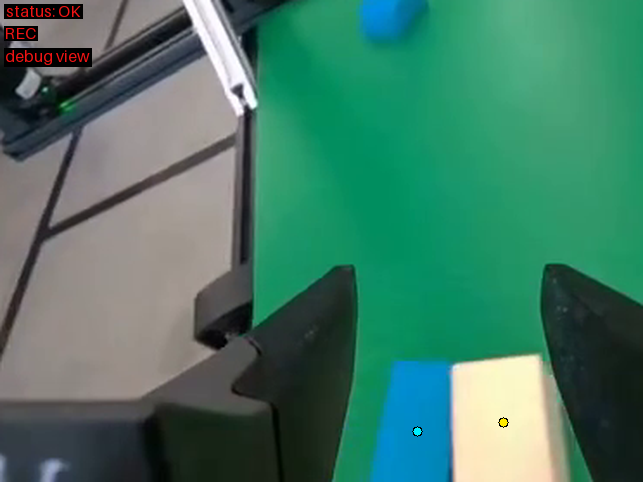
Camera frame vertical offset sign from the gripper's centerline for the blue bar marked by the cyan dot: Down.
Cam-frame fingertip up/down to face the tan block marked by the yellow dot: Down.
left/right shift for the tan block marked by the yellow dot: Right by 2.2 cm.
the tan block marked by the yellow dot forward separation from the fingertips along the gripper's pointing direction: 3.5 cm.
